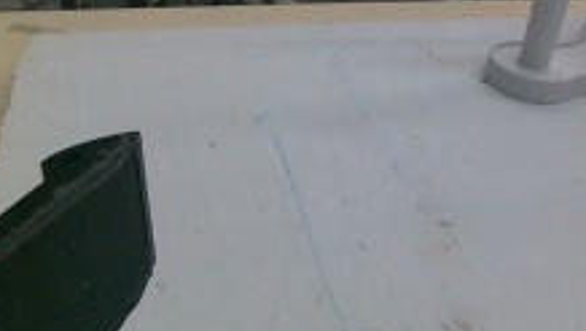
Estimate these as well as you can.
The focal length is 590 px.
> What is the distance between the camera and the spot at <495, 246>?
25.0 centimeters
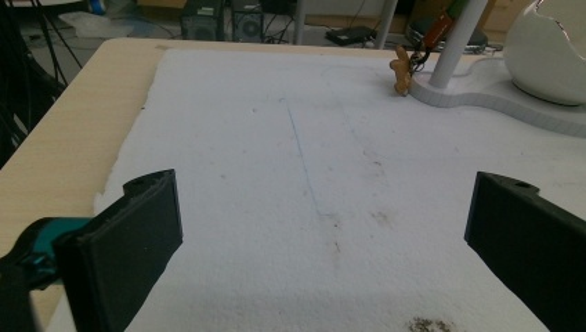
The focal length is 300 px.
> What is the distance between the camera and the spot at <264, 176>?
22.0 centimeters
